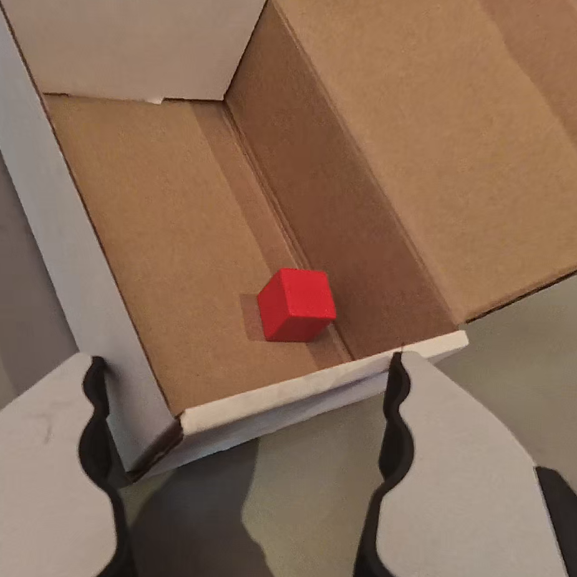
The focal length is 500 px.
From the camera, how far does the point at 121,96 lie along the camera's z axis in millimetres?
221

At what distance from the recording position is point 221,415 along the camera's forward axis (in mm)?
109

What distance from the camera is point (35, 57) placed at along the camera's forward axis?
19.0cm

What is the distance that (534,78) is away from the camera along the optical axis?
0.207 metres

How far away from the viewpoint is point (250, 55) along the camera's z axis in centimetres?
23.2

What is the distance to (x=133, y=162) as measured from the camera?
0.208m

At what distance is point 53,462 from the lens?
0.081m

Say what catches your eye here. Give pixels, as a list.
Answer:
- open white mailer box [106, 260]

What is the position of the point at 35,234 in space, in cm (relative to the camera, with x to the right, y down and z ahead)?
(-8.4, -1.6, 16.7)

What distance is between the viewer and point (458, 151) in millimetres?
194
